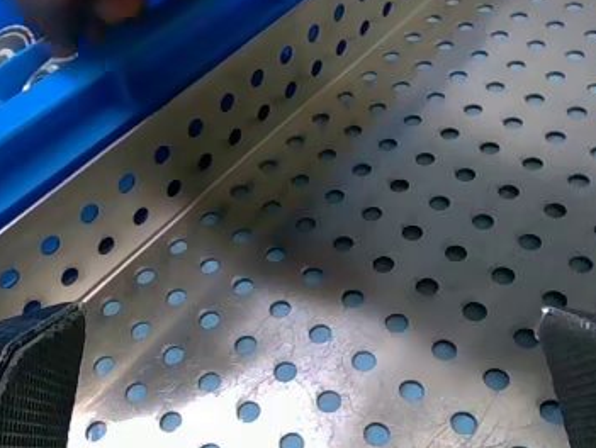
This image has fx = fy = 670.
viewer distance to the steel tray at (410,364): 17 cm
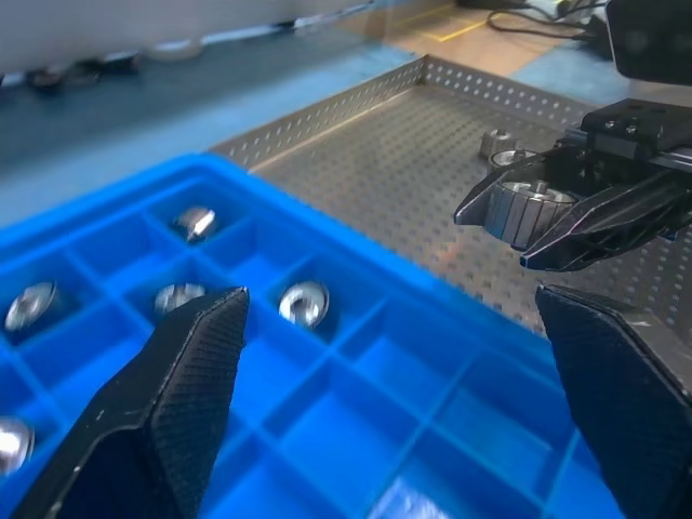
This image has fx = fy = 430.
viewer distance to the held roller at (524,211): 17 cm
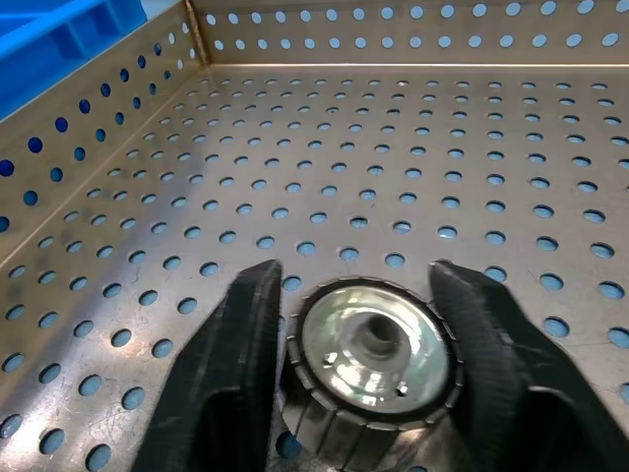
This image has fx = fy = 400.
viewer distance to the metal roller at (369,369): 7 cm
